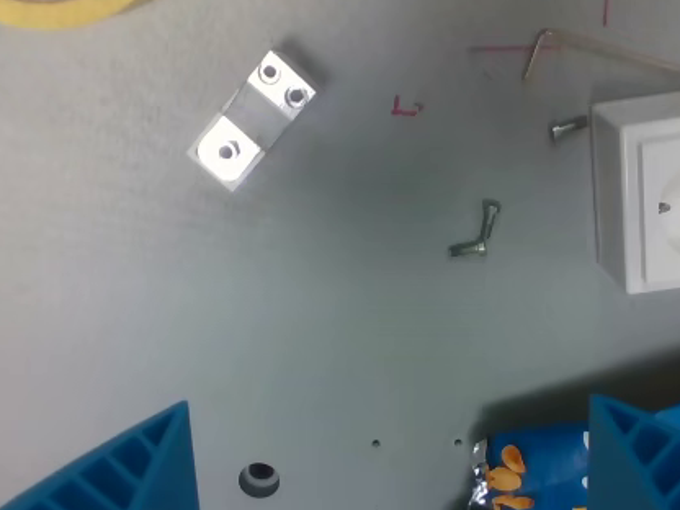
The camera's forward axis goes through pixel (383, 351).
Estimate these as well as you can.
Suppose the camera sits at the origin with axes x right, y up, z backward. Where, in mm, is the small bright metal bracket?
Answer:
(-46, 84, -356)
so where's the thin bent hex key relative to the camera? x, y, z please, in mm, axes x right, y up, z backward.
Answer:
(92, 110, -370)
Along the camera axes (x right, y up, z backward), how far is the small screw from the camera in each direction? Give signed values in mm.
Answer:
(42, 52, -391)
